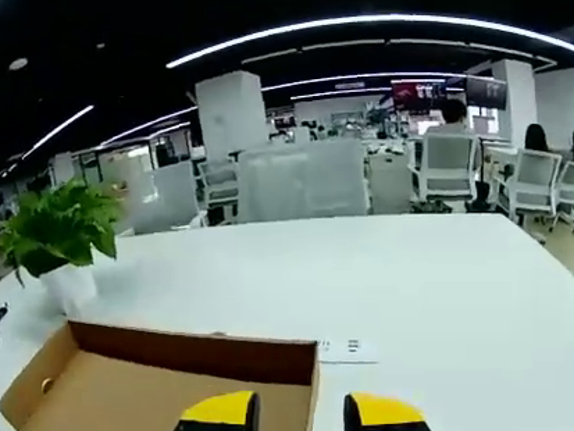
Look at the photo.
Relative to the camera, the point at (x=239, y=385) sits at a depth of 20.8 cm.
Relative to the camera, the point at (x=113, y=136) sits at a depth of 457.5 cm.
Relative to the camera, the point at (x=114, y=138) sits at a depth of 459.7 cm.
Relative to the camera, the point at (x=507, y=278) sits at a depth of 43.8 cm.
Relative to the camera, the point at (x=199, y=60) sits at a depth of 394.1 cm.
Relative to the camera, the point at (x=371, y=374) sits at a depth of 30.6 cm.
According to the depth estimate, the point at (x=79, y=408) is 18.0 cm from the camera.
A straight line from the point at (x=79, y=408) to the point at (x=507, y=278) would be 68.4 cm long.
